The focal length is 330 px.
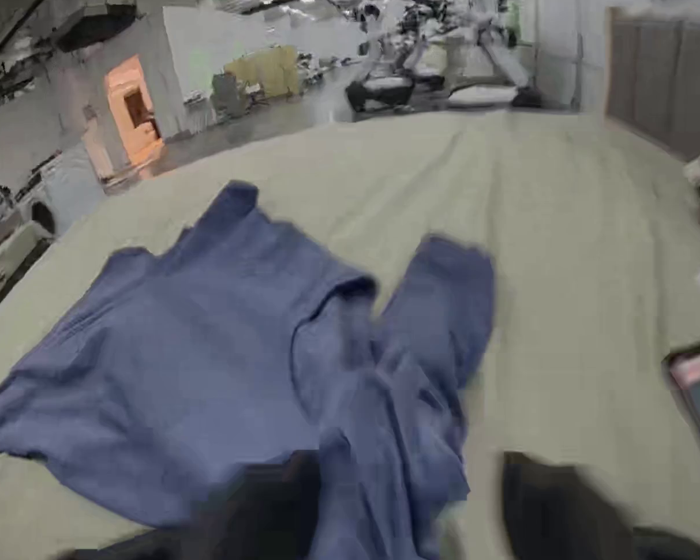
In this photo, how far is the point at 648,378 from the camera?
153 mm

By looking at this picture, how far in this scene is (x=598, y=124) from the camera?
25.59 inches

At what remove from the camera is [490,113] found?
0.809m

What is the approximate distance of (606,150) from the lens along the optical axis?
48.2 cm

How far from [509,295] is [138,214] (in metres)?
0.858

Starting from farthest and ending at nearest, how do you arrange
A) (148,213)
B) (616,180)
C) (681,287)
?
(148,213) → (616,180) → (681,287)

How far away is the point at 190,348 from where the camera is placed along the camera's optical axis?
26.7 cm

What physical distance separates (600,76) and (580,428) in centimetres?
313.8

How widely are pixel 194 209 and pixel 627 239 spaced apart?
70.1 centimetres

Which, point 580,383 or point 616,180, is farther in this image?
point 616,180

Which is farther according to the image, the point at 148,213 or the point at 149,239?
the point at 148,213

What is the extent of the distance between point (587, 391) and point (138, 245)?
2.259 feet

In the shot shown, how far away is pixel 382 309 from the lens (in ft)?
0.859

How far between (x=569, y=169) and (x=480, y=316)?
0.383 m

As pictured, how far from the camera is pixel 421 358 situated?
0.637ft

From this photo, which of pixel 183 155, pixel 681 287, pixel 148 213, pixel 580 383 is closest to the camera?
pixel 580 383

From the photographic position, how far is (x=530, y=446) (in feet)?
0.494

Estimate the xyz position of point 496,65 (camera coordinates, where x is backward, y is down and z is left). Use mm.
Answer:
(-1897, -1600, -965)

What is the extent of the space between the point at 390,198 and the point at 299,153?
0.407 metres

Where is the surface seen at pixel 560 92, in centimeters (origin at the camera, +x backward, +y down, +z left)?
(-256.9, -204.5, -204.7)

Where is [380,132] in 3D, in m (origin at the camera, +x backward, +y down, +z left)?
(-0.752, -0.360, -0.063)

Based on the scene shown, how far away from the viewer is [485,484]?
5.60 inches

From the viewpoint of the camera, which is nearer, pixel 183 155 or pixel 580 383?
pixel 580 383
